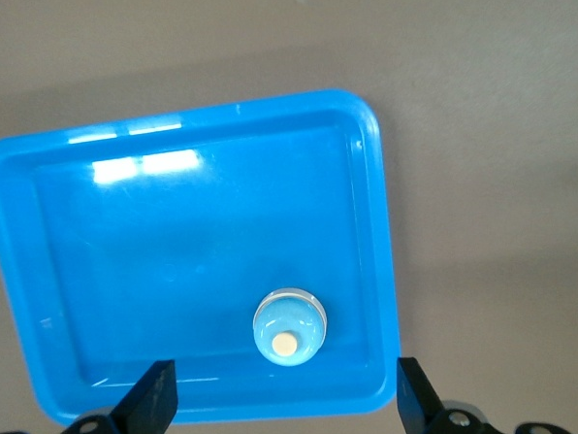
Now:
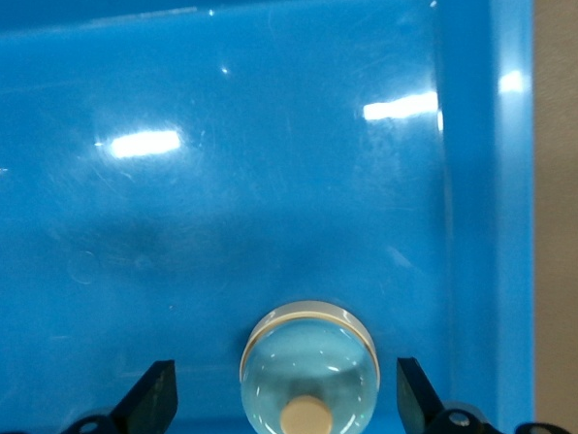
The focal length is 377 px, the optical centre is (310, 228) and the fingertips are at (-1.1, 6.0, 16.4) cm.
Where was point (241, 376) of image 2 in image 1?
[254, 327]
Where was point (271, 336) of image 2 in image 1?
[269, 306]
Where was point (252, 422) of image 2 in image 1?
[260, 349]
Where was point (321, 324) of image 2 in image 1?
[294, 299]
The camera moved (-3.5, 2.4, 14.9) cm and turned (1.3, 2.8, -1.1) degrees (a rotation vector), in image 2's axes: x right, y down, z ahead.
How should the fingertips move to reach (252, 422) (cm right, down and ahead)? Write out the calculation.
Match in image 1: (260, 349)
Lens distortion: small
With the camera's turn undone = (260, 349) rotated by (-1.3, -2.8, 1.1) degrees = (238, 358)
Disparity in y = 358 - 422 = -64 px
Pixels from centre = 358 - 228 = 130 px
Depth = (focal length × move down - pixels from centre × move ahead) / disparity = (377 × 2.4 - 130 × 14.9) / (-64) = (904.8 - 1937) / (-64) = -1032.2 / (-64) = 16.1 cm
Right of the camera = (x - centre x) × depth / focal length = (252 - 310) × 16.1 / 377 = -2.5 cm
Down from the camera = (y - centre y) × depth / focal length = (422 - 228) × 16.1 / 377 = 8.3 cm
Offset = (right, down, depth) - fingertips = (-2.5, 8.3, 16.1) - (-1.1, 6.0, 16.4) = (-1.4, 2.3, -0.3) cm
If I closed now, would that point be between the fingertips? no
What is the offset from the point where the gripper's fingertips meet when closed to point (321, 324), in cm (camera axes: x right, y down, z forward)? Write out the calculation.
Match in image 1: (294, 299)
Lens distortion: small
With the camera's turn undone = (294, 299) rotated by (-1.3, -2.8, 1.1) degrees = (274, 308)
Disparity in x = 274 - 321 = -47 px
Pixels from centre = 274 - 310 = -36 px
Depth = (focal length × move right - pixels from centre × move ahead) / disparity = (377 × (-3.5) - (-36) × 14.9) / (-47) = (-1319.5 - (-536.4)) / (-47) = -783.1 / (-47) = 16.7 cm
Right of the camera = (x - centre x) × depth / focal length = (321 - 310) × 16.7 / 377 = 0.5 cm
Down from the camera = (y - centre y) × depth / focal length = (324 - 228) × 16.7 / 377 = 4.3 cm
Offset = (right, down, depth) - fingertips = (0.5, 4.3, 16.7) - (-1.1, 6.0, 16.4) = (1.6, -1.7, 0.3) cm
If I closed now, would that point be between the fingertips? maybe
